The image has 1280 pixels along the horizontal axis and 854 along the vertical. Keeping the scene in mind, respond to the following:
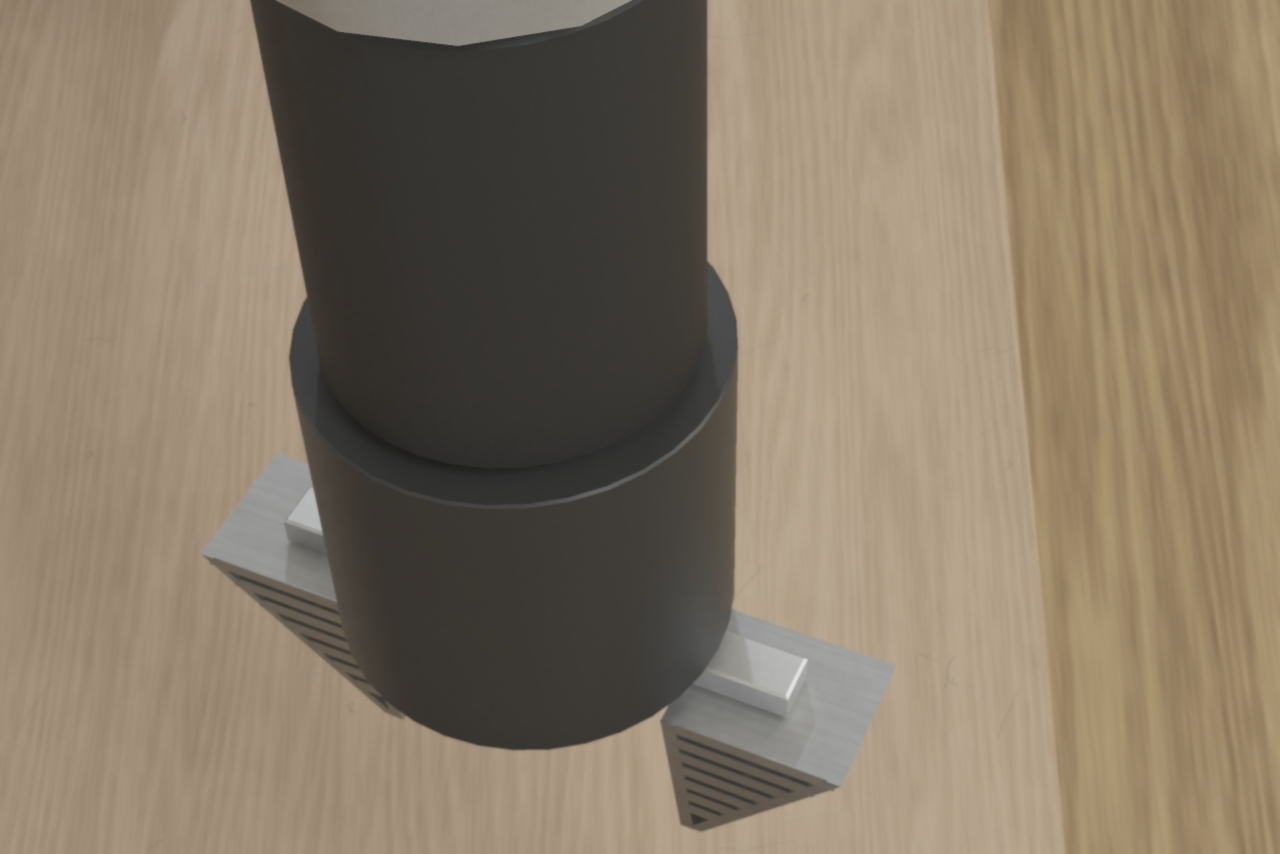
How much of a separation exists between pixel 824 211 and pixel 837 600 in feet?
0.420

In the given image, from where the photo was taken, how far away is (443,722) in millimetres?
343

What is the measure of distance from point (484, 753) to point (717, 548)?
0.250 meters

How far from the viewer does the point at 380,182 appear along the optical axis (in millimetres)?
264

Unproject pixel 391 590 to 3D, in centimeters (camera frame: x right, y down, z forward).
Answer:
(-3.8, 2.5, 32.2)

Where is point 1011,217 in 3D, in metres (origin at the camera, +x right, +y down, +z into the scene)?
(0.261, -0.147, 1.493)

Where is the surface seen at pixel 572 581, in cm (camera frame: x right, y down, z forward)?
(-1.0, 2.3, 31.3)

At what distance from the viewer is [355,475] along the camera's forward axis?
0.306m

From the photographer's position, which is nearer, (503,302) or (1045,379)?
(503,302)

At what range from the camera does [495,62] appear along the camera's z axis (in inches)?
9.74

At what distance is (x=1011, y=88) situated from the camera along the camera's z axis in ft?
5.062

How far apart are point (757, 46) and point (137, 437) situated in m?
0.230

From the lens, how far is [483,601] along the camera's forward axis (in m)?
0.315

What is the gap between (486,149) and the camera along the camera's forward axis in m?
0.257

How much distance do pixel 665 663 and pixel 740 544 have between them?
10.27 inches

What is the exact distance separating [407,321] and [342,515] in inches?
1.91

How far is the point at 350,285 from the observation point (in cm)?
28.3

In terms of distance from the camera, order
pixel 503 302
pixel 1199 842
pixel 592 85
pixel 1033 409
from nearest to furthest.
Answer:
pixel 592 85, pixel 503 302, pixel 1199 842, pixel 1033 409

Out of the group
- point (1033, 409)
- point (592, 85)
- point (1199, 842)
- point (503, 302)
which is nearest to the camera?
point (592, 85)

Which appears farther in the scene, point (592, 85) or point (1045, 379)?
point (1045, 379)

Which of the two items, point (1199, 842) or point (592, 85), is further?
point (1199, 842)

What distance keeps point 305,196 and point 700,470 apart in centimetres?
7.4

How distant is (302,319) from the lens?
1.067 feet
